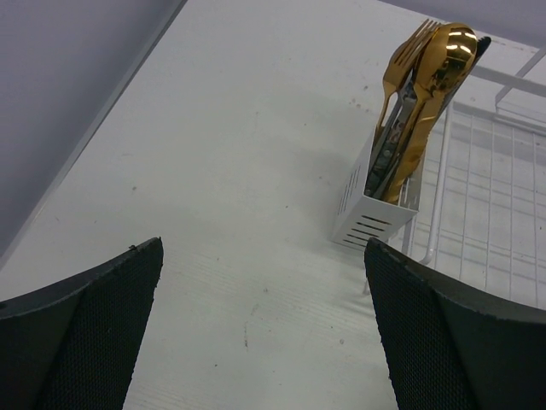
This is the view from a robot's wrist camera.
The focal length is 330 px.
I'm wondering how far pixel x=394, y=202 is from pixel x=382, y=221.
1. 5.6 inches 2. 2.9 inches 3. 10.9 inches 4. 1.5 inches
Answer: 4
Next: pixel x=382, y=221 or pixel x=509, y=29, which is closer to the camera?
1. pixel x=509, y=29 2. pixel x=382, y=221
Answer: 2
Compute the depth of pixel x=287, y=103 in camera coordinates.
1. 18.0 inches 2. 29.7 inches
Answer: 1
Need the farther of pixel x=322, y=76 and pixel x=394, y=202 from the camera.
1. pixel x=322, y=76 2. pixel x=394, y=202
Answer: 1
